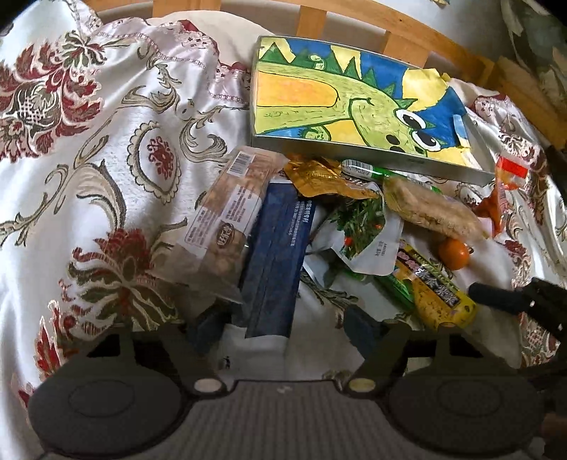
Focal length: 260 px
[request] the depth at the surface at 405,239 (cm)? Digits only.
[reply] 23.1
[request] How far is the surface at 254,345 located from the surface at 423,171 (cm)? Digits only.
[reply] 27.5
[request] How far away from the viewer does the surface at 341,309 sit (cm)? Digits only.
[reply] 17.4
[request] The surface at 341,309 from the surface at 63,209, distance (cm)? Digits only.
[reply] 19.6
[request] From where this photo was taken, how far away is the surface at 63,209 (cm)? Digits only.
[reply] 11.9
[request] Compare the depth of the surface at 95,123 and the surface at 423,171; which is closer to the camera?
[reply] surface at 95,123
